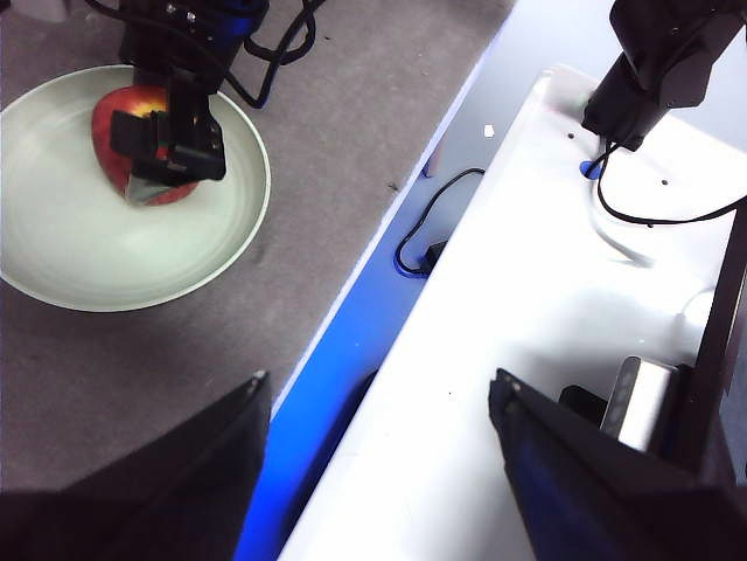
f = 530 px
**Question:** Find how much the apple at pixel (135, 99) is above or below the end effector axis, per the wrist camera. In inches, please.
**Answer:** up by 2.4 inches

**Question:** How far are you from the plate at pixel (82, 250)? Measure from the fingertips. In inches, please.
**Answer:** 12.0 inches

**Question:** From the wrist camera view, is the apple at pixel (135, 99) on the gripper's left side?
**Answer:** yep

**Question:** Moving forward 20 inches along where it's aimed, does the hand stay short of the apple at pixel (135, 99)?
**Answer:** nope

